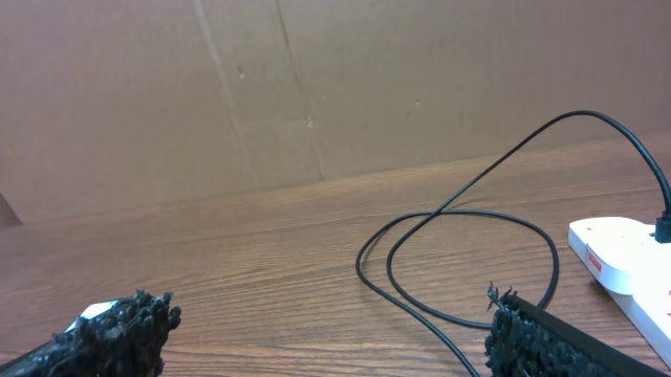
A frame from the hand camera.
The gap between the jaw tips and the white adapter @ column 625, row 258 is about 29 cm.
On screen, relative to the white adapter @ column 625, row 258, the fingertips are lower.
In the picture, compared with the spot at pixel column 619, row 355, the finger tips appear higher.
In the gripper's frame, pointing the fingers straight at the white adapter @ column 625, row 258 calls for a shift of 23 cm to the right and 9 cm down.
